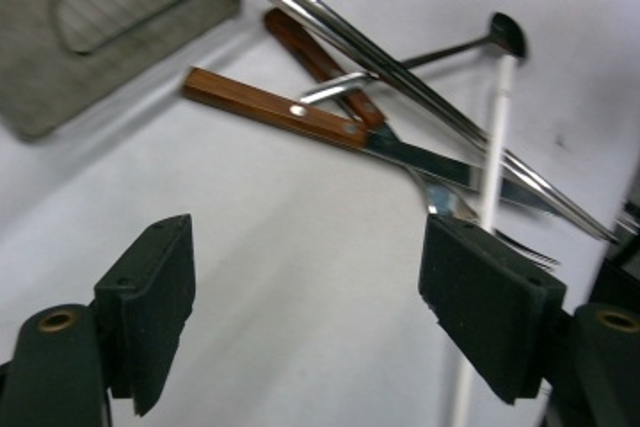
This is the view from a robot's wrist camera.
[request] In a left-right mirrored copy of this photo, which side shows the long white stick at (493, 175), left or right?
[reply] Left.
[request] Suppose the long white stick at (493, 175) and the handle at (216, 91) trade spots. Would the long white stick at (493, 175) then be the one farther right in the image?
[reply] No.
[request] If you cropped rows off the bottom of the photo one at a time, which of the long white stick at (493, 175) or the handle at (216, 91) would disappear first?
[reply] The long white stick.
